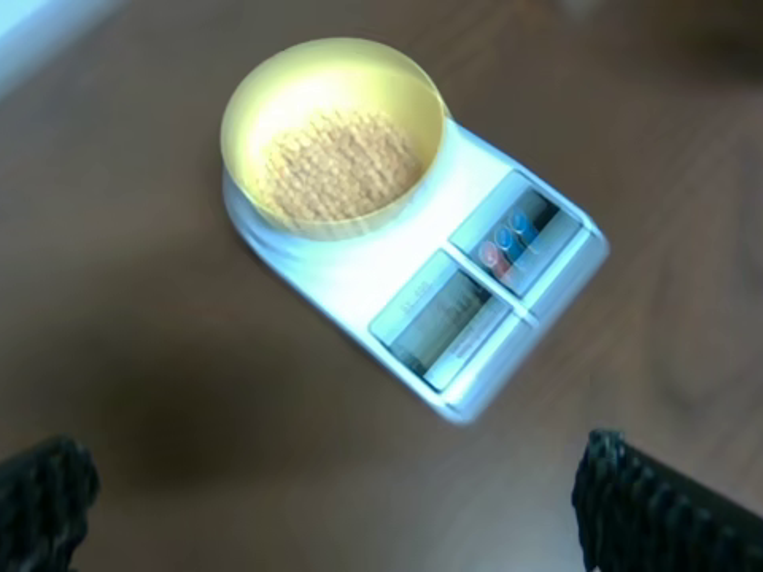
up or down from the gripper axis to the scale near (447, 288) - down
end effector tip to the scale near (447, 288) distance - 0.21 metres
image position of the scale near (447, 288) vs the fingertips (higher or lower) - higher
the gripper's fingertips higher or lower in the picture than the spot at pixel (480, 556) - higher
